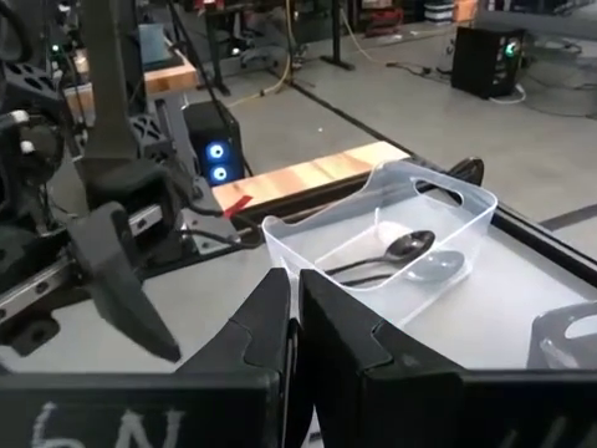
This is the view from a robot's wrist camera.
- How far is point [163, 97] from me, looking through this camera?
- Around 1.30 metres.
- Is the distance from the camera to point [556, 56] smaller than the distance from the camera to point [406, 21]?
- Yes.
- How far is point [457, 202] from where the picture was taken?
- Around 0.51 metres.
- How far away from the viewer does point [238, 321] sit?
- Around 0.07 metres.
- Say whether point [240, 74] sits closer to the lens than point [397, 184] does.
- No.
